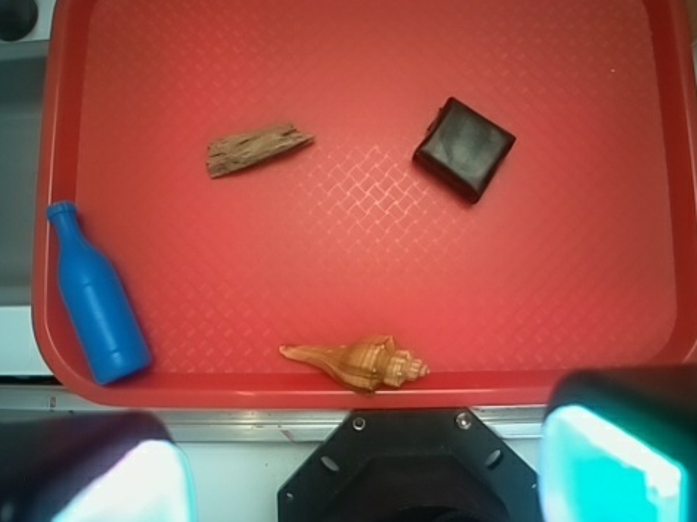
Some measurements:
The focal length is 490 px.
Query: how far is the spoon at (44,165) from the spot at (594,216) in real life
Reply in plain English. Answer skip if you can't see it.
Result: skip
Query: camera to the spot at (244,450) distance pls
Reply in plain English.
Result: Maybe 0.30 m.
